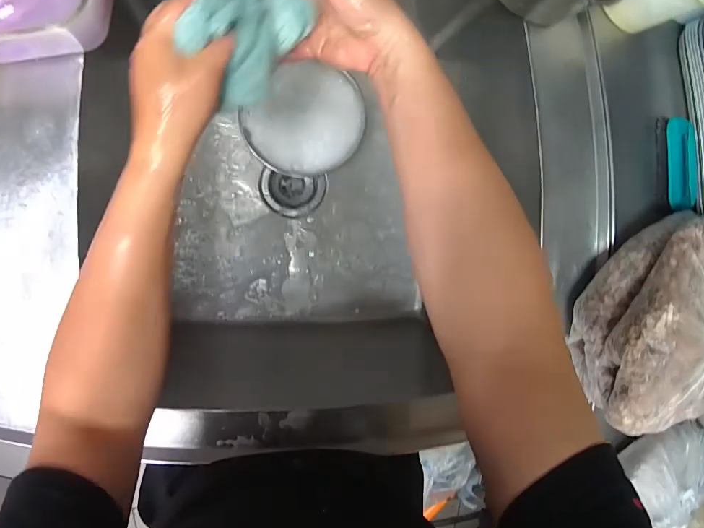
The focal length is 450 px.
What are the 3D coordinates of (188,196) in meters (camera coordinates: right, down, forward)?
(-0.279, -0.114, 0.716)

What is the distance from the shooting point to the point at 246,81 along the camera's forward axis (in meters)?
0.303

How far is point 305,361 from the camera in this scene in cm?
74.3

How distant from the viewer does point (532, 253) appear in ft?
0.926

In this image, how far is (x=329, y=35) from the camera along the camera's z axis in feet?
1.109

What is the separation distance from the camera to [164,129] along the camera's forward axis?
275mm

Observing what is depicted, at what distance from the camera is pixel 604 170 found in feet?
1.628

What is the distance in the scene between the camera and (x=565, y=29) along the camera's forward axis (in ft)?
1.546

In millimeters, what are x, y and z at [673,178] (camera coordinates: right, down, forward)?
(462, -100, 497)

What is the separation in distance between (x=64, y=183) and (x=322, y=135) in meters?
0.395

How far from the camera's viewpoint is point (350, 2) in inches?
11.25

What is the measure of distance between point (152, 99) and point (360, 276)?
1.887ft

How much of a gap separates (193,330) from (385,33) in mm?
607

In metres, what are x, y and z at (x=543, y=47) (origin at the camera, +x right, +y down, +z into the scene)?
(0.252, -0.257, 0.471)

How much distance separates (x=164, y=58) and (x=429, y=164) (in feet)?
0.651

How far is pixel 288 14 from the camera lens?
11.67 inches
